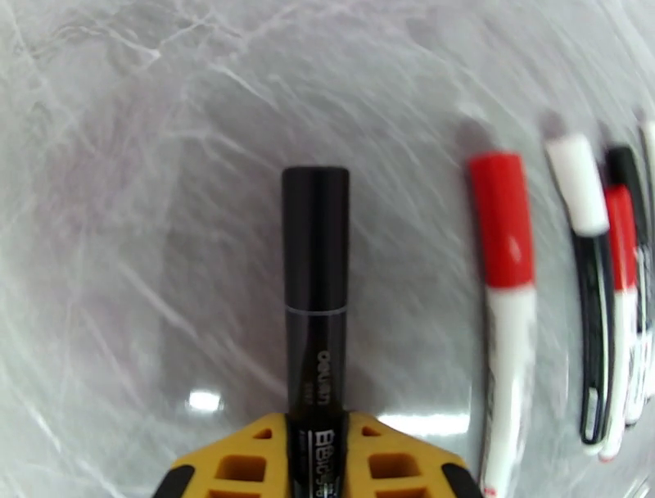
What's the camera-distance offset of the spot at pixel 479,293 beyond the spot at pixel 435,463 (cm)? Answer: 3.6 centimeters
The spot at pixel 431,464 nearer to the lens than the spot at pixel 275,228? Answer: yep
Give the depth of the spot at pixel 417,173 relative to the camera. I need it in cm. Answer: 9.2 centimeters
Measure how far the spot at pixel 494,227 and the spot at pixel 47,288 are from each other. I need it in cm. Answer: 14.5 centimeters
What's the as-the-crow-flies distance from the spot at pixel 417,173 to the spot at pixel 431,464 (cm)? Answer: 7.6 centimeters
Between the spot at pixel 275,228 and the spot at pixel 479,293, how far is it (cm)? Answer: 6.4 centimeters
